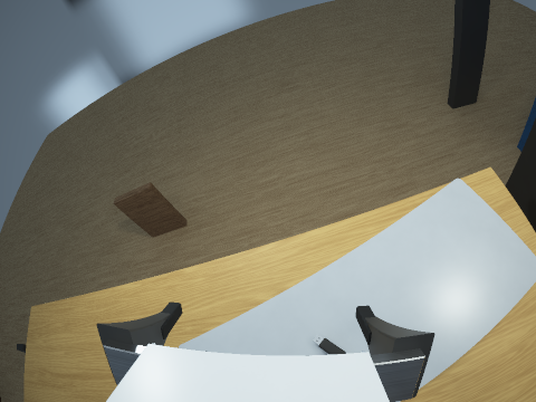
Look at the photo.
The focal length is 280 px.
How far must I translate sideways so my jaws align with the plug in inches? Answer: It comes to 2.7 inches to the right.
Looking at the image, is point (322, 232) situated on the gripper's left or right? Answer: I'd say right.
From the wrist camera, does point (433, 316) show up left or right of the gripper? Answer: Right for point (433, 316).
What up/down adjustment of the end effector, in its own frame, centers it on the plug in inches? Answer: Nudge it 6.5 inches down.
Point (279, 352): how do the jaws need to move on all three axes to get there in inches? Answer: About 0.0 inches to the right, 7.5 inches down and 8.3 inches forward.
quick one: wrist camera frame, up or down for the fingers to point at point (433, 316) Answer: Down.
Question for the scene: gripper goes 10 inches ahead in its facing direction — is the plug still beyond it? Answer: no
